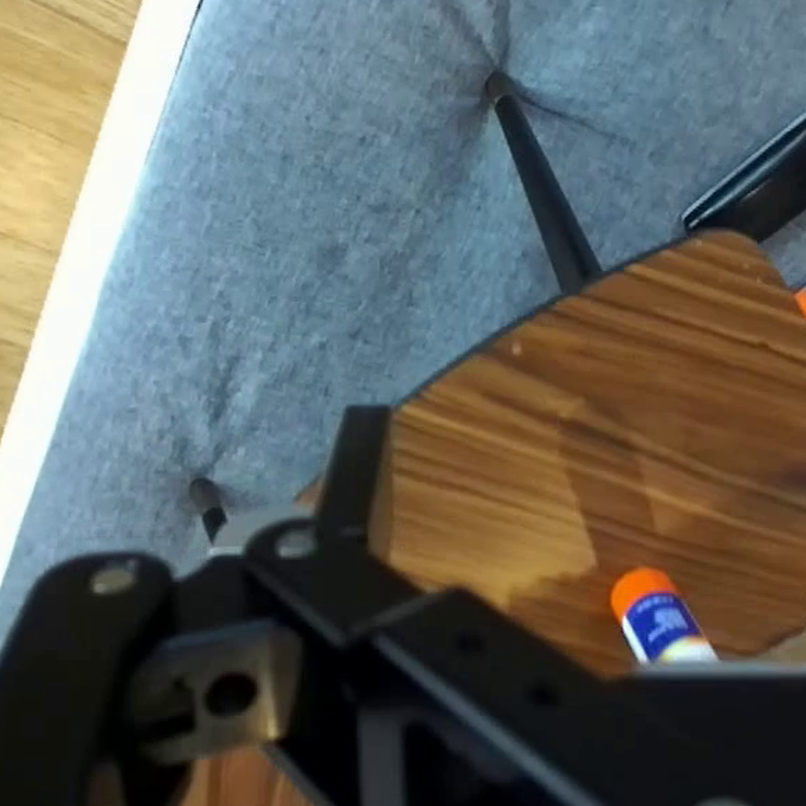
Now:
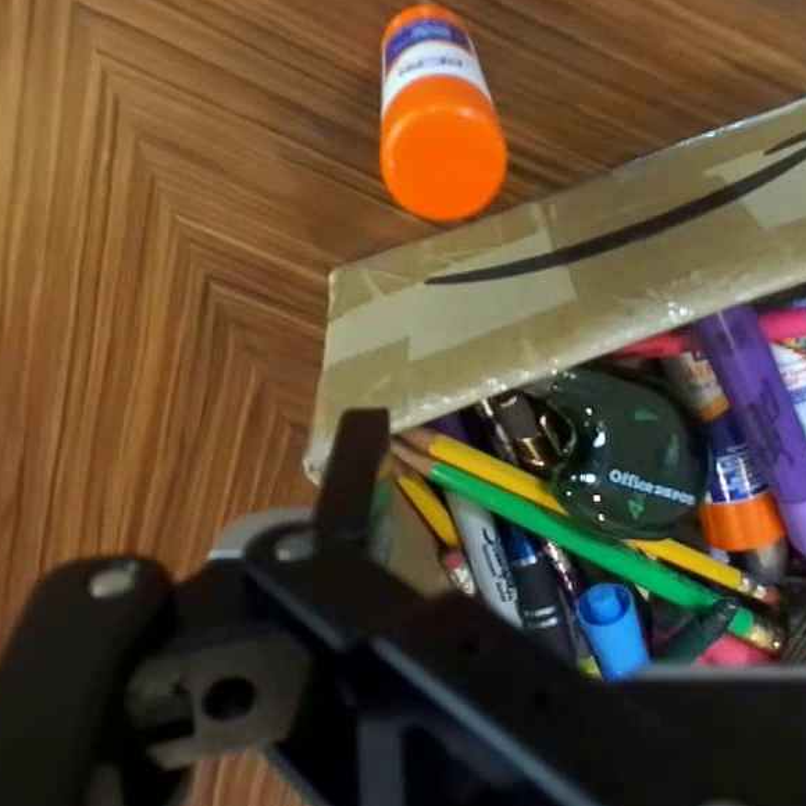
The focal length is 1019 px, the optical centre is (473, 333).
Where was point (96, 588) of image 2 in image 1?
on the gripper
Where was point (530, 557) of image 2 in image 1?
out of view
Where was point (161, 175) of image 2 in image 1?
hidden
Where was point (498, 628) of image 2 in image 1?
on the gripper
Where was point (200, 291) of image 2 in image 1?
hidden
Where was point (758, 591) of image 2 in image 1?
out of view
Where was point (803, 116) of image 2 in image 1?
out of view
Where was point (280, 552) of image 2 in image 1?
on the gripper
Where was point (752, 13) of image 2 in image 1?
out of view
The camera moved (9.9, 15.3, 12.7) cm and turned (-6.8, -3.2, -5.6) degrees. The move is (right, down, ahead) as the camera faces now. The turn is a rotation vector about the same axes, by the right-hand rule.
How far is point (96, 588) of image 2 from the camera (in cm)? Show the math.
In image 1: it moves with the camera, so can't triangulate
Depth by eye: about 10.4 cm
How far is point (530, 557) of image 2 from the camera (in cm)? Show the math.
In image 1: out of view, so can't triangulate
Depth by eye: about 32.4 cm
